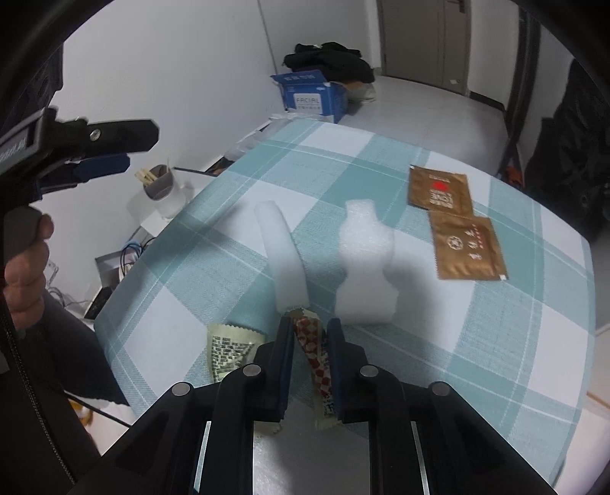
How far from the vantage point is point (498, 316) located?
11.8cm

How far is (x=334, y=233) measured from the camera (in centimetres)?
17.3

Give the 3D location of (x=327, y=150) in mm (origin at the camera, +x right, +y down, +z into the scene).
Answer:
(17, -121, 231)

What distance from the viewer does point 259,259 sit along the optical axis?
171mm

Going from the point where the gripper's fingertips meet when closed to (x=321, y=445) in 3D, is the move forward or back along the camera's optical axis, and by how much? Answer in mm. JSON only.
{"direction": "back", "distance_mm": 27}

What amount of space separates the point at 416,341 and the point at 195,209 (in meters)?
0.224

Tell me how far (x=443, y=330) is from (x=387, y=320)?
0.040 meters

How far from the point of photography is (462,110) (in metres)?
1.105

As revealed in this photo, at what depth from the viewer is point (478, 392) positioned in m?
0.098

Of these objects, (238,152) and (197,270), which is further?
(238,152)

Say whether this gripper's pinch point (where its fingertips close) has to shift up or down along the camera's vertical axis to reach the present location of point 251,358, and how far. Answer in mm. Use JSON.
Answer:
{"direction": "down", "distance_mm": 21}

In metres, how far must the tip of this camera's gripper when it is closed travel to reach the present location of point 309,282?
0.036

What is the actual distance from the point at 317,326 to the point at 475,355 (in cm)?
10.1

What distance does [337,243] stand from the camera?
0.552ft

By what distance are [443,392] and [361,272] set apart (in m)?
0.086

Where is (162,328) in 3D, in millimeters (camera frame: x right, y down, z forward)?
(-115, 50, 152)

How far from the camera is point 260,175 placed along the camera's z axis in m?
0.224

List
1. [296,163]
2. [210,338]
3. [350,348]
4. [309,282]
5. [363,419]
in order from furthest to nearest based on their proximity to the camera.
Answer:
[296,163] → [309,282] → [210,338] → [350,348] → [363,419]

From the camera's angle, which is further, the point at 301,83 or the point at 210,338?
the point at 301,83

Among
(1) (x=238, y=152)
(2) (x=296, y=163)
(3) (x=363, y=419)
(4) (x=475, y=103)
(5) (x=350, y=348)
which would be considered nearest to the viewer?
(3) (x=363, y=419)

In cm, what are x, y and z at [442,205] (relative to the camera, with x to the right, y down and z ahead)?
(10.8, -4.8, 16.8)

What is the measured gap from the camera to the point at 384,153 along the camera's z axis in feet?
0.709

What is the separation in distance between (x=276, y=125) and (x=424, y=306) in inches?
39.41

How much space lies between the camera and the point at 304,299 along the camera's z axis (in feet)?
0.474

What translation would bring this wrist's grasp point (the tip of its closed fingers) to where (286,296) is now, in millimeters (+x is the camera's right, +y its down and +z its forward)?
(-17, -16, 20)

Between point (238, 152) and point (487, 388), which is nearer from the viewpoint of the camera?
point (487, 388)

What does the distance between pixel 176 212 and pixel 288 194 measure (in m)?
0.602
